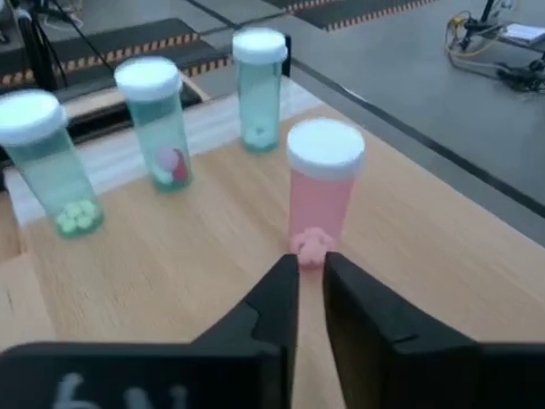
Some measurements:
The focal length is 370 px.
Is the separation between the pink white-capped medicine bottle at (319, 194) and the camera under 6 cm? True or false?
False

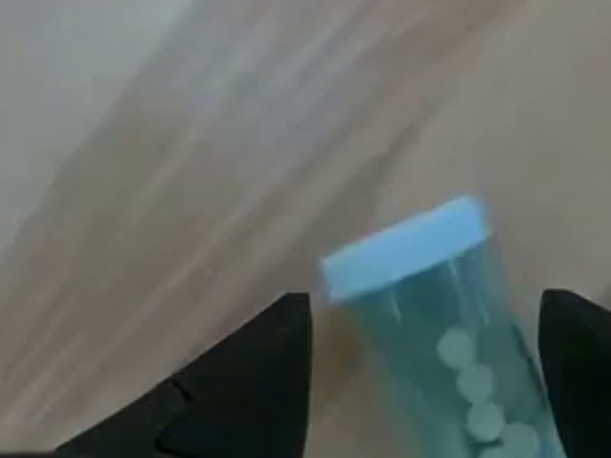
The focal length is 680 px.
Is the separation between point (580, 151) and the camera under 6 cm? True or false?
False

